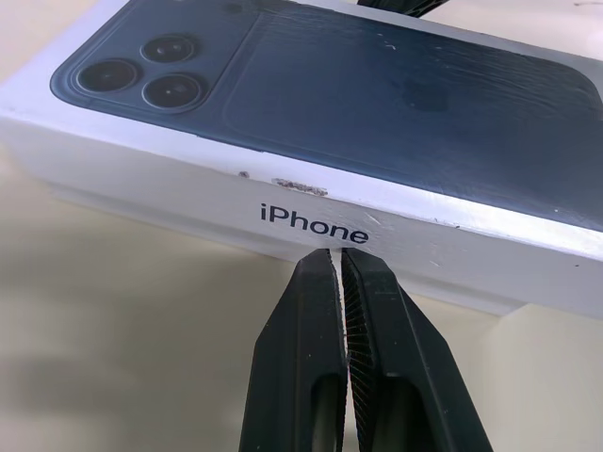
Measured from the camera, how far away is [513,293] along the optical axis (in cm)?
10.3

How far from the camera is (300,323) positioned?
6.6 cm

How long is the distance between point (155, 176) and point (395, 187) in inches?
2.38

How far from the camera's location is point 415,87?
112mm

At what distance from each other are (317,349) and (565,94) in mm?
122

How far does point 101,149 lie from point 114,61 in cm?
3.1

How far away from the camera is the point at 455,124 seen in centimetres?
10.4

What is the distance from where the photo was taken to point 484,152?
99 mm

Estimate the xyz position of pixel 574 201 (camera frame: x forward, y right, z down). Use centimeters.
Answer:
(9.3, 6.9, -0.7)

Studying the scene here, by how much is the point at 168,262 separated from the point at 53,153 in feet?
0.149

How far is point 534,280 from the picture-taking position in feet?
0.315

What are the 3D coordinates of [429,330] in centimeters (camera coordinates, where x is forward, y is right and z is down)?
(6.7, 2.3, 1.9)

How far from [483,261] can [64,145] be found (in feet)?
0.366

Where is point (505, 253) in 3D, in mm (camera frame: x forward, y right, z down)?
(89, 49, 6)

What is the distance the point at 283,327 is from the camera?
6.7cm

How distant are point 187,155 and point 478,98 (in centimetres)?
8.9

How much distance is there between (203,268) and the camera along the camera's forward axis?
12.2 centimetres

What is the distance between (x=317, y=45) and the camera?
11.8 cm
